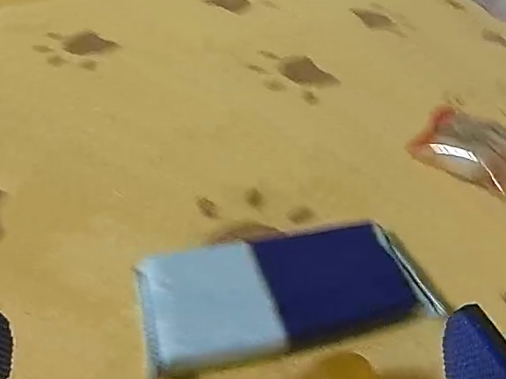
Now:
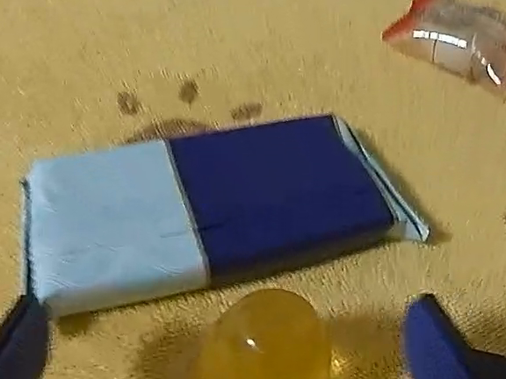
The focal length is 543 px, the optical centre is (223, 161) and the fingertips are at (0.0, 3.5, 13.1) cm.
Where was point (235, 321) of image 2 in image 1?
[315, 374]
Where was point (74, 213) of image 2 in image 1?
[185, 299]
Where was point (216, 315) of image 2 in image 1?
[290, 373]
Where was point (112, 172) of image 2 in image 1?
[211, 268]
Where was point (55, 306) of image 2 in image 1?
[173, 369]
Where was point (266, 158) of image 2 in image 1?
[324, 257]
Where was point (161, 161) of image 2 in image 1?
[245, 260]
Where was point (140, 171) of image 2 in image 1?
[232, 267]
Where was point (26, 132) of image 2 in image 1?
[124, 229]
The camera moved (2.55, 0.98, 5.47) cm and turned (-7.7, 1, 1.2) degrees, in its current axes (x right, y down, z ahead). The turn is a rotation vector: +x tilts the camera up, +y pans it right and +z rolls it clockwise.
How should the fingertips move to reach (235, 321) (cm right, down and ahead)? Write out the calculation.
Match in image 1: (315, 374)
Lens distortion: too large to triangulate
Estimated depth: about 11.0 cm
Right of the camera: about 0.3 cm
Down from the camera: about 3.4 cm
Offset = (right, down, depth) - fingertips = (0.3, 3.4, 11.0) - (0.0, 3.5, 13.1) = (0.3, -0.1, -2.1) cm
Is that point where the fingertips would close? yes
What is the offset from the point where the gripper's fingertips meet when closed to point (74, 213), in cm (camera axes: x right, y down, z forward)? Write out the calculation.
Match in image 1: (185, 299)
Lens distortion: small
With the camera's turn undone = (185, 299) rotated by (7.7, -1, -1.2) degrees = (179, 224)
Shift in x = 179 - 74 = 105 px
Pixels from centre = 179 - 223 = -44 px
Depth = (focal length * move right - pixels from centre * move ahead) / shift = (543 * 2.55 - (-44) * 5.47) / 105 = (1384.65 - (-240.68)) / 105 = 1625.33 / 105 = 15.5 cm
Right of the camera: about -4.4 cm
Down from the camera: about 1.5 cm
Offset = (right, down, depth) - fingertips = (-4.4, 1.5, 15.5) - (0.0, 3.5, 13.1) = (-4.4, -2.0, 2.4) cm
Is that point where the fingertips would close? no
